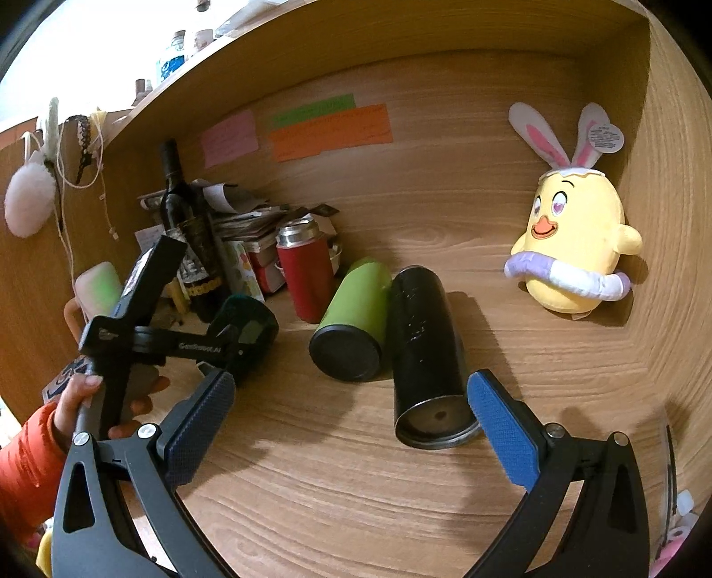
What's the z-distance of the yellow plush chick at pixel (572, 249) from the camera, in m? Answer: 0.207 m
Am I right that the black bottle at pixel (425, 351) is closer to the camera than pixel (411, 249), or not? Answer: yes
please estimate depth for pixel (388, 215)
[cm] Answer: 42.2 cm
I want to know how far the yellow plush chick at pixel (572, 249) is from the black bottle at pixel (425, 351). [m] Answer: 0.193 m
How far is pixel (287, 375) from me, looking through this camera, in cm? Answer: 27.4 cm
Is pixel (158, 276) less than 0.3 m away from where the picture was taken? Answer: yes
